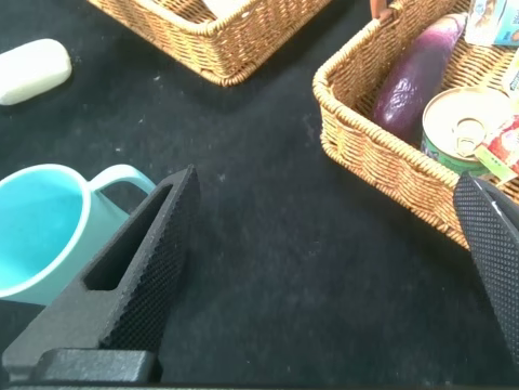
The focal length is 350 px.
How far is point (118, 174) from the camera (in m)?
0.210
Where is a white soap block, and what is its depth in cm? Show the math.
Pixel: (29, 69)
Opposite edges: (17, 48), (36, 94)
Span in the image = sqrt((36 - 17)^2 + (94 - 48)^2) = 50 px
Actual span: about 5.6 cm
Distance from the camera = focal length * actual span / span in the image = 350 * 5.6 / 50 = 39.2 cm
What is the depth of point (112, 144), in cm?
33.9
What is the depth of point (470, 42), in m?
0.322
